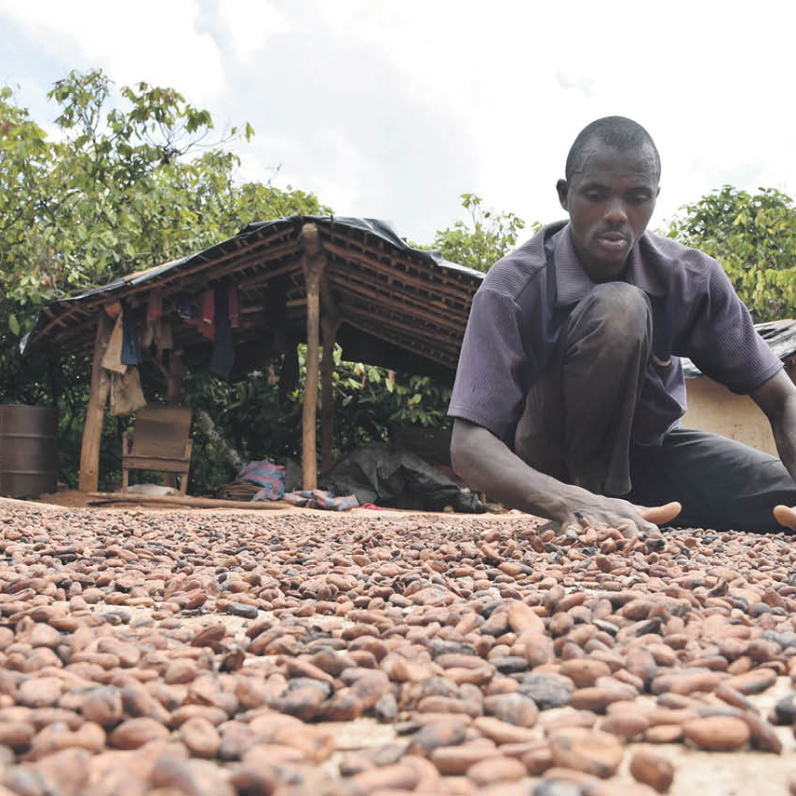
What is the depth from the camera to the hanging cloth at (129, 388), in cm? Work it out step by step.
Opposite edges: (127, 367), (127, 414)
Real span across the line of sight ≈ 35.8 cm
Apparent span = 414 - 367 = 47 px
Focal length ≈ 890 px
Distance = focal length * real span / apparent span = 890 * 35.8 / 47 = 677.9 cm
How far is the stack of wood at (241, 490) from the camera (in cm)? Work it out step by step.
Opposite edges: (216, 489), (259, 492)
Real span across the line of sight ≈ 33.1 cm
Apparent span = sqrt((259 - 216)^2 + (492 - 489)^2) = 43 px
Distance = focal length * real span / apparent span = 890 * 33.1 / 43 = 685.1 cm
